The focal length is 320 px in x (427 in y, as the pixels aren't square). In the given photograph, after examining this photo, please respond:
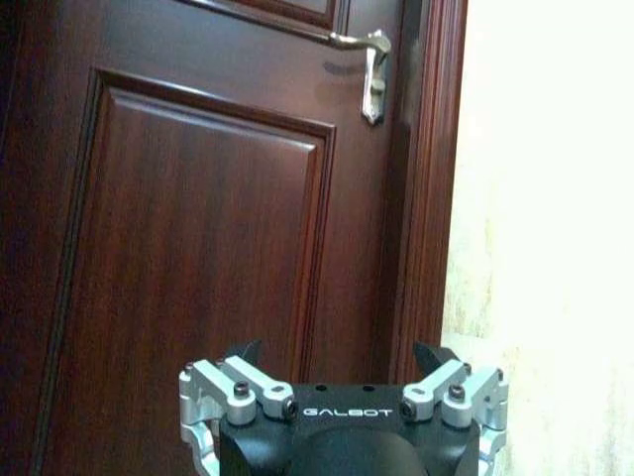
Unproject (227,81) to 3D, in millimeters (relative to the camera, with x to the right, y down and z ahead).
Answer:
(-169, -219, 585)

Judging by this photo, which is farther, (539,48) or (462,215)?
(539,48)

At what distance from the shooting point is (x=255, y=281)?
0.58 metres

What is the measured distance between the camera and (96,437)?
526 millimetres

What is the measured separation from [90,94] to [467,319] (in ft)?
2.25

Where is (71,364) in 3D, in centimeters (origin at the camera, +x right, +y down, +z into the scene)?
(-40.2, 14.6, 52.3)

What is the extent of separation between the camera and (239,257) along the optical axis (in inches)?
22.68

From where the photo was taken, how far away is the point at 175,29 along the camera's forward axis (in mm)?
575

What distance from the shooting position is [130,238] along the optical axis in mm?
547

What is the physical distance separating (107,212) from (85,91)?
0.16m

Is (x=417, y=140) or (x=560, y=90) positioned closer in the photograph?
(x=417, y=140)

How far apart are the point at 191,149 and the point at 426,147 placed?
401 mm

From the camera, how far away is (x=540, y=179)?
57.0 cm

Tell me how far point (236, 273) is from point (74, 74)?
36.4 centimetres

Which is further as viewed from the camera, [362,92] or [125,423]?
[362,92]

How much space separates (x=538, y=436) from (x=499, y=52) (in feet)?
1.63

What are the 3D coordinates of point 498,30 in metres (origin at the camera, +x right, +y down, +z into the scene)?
(0.315, -0.283, 0.572)

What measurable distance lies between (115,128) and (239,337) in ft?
1.12

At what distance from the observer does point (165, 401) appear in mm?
546

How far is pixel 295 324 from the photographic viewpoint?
1.923 feet

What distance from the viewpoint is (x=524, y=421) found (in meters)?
0.54
